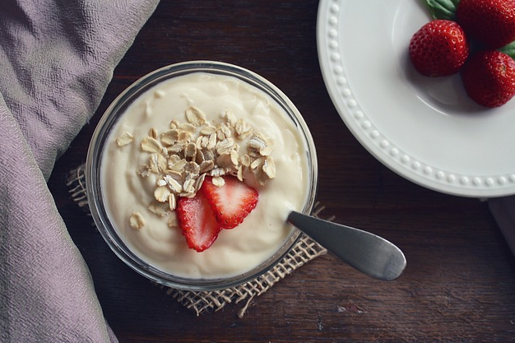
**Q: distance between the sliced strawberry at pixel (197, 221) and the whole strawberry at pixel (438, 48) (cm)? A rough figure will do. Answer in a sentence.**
The sliced strawberry at pixel (197, 221) and the whole strawberry at pixel (438, 48) sit about 16 cm from each other.

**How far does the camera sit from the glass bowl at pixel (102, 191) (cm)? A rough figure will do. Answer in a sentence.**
Measured from the camera, the glass bowl at pixel (102, 191) is 44 cm away.

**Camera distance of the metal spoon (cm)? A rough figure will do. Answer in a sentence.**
The range from the camera to the metal spoon is 41 cm.

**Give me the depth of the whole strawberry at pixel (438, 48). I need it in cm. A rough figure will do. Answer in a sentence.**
The picture puts the whole strawberry at pixel (438, 48) at a depth of 46 cm.

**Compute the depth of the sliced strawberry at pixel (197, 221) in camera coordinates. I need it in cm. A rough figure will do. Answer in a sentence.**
From the lens, the sliced strawberry at pixel (197, 221) is about 42 cm away.

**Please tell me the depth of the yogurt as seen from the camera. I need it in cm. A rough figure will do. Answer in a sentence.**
The estimated depth of the yogurt from the camera is 43 cm.

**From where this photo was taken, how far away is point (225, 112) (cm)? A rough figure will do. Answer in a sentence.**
The picture puts point (225, 112) at a depth of 43 cm.

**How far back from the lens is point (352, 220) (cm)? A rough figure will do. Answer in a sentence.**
The camera sees point (352, 220) at a depth of 49 cm.

